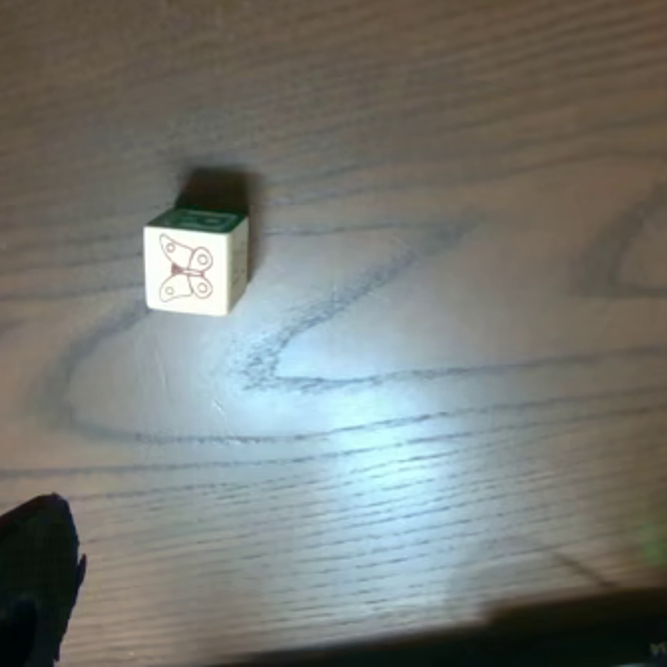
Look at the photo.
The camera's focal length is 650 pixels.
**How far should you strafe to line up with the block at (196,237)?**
Left: 6.4 cm

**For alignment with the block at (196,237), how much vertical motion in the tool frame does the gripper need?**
Up: 0.1 cm

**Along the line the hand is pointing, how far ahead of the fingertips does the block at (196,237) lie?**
13.6 cm

